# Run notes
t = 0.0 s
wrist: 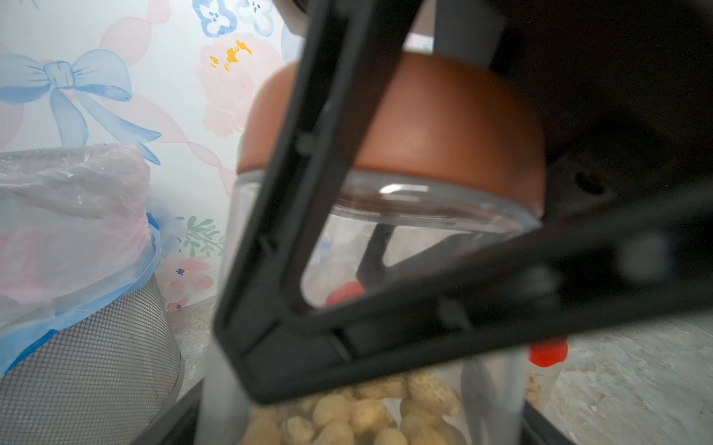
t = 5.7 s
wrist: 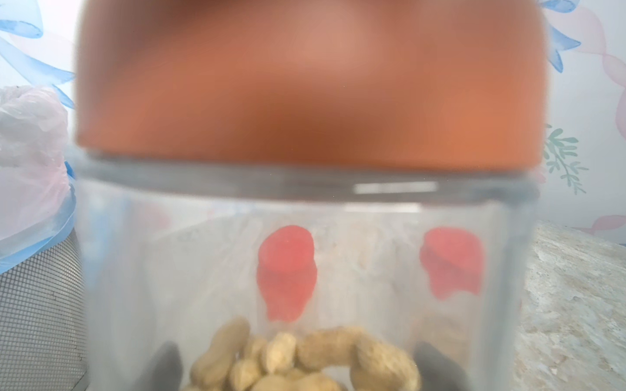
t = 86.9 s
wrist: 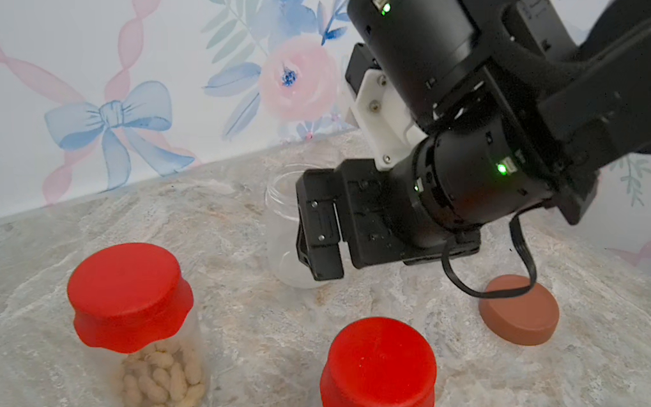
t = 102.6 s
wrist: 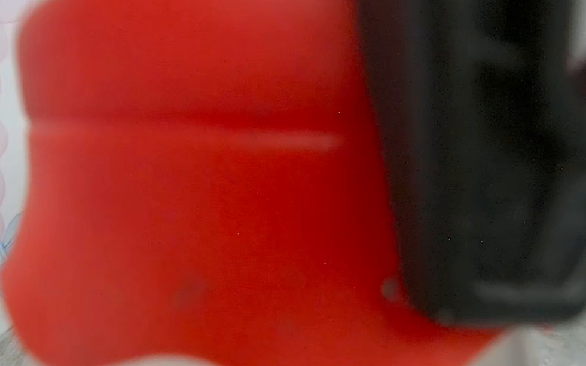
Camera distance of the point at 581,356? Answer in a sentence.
From the viewpoint of this photo, the point at 581,356 is 33.2 centimetres away.
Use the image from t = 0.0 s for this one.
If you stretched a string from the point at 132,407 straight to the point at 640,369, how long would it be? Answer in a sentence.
Measured in 3D, the distance from the point at 132,407 to the point at 640,369 is 62.2 centimetres.
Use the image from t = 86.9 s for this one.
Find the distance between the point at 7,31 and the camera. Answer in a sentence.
The z-distance from the camera to the point at 7,31 is 50.3 centimetres.
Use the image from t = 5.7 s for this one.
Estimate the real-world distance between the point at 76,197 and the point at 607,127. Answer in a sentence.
From the point at 76,197 to the point at 607,127 it is 79.8 centimetres.
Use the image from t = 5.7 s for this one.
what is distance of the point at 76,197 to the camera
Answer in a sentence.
Judging by eye, the point at 76,197 is 28.5 centimetres from the camera.
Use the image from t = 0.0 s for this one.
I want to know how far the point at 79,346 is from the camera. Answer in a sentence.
The point at 79,346 has a depth from the camera of 20.9 centimetres.
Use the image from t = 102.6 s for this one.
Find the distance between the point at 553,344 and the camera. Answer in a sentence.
The point at 553,344 has a depth from the camera of 34.6 centimetres.
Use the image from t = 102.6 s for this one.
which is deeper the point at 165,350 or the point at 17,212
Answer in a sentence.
Looking at the point at 165,350 and the point at 17,212, the one further back is the point at 17,212.
